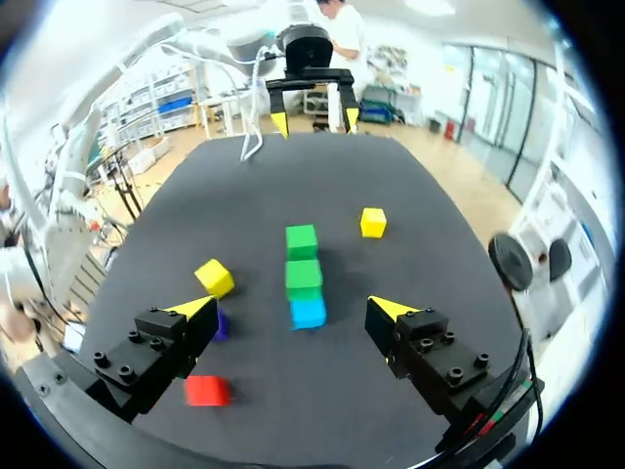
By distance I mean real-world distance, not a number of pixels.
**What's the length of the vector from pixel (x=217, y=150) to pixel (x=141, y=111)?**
Approximately 5.01 meters.

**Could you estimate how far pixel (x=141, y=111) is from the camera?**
Approximately 3.19 meters.

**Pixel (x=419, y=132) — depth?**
Approximately 3.27 meters.

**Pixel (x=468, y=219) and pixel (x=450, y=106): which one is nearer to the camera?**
Pixel (x=468, y=219).

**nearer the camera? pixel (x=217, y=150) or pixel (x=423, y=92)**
Pixel (x=217, y=150).

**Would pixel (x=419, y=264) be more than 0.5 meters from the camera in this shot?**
Nope.

